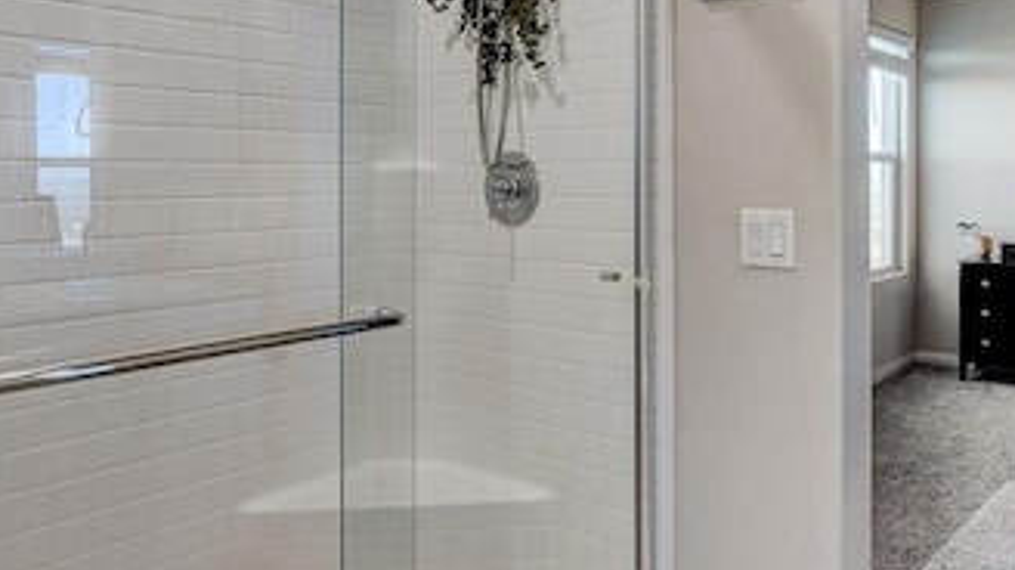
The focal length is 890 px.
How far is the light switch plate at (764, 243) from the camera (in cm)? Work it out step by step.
Opposite edges: (767, 207), (767, 269)
Real span ≈ 12.3 cm
Span in the image = 269 - 207 = 62 px
Depth = focal length · real span / span in the image = 890 · 12.3 / 62 = 176.6 cm
